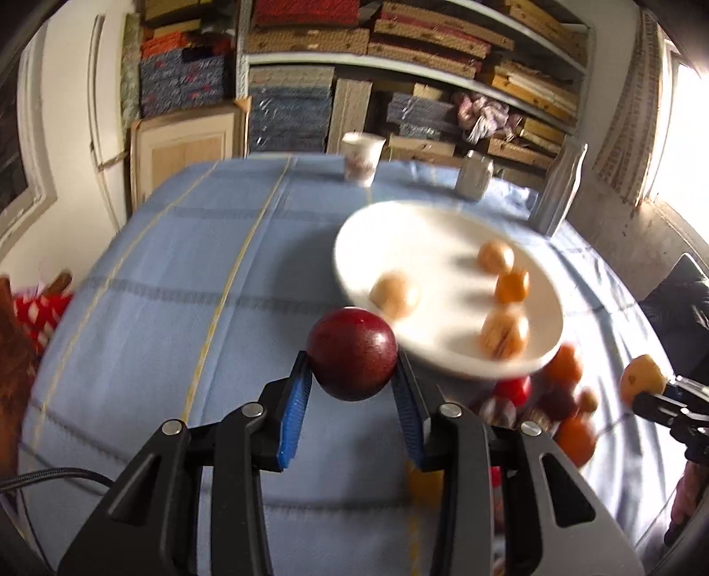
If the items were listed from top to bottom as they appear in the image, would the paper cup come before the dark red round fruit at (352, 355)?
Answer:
yes
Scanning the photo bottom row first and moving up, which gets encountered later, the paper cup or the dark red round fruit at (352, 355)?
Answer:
the paper cup
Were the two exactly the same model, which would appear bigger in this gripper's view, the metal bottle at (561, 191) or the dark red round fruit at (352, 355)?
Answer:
the dark red round fruit
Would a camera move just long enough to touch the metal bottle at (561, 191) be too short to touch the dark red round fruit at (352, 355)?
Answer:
no
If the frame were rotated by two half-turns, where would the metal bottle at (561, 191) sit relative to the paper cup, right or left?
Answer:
right
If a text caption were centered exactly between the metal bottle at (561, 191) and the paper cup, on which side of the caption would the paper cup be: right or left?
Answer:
left
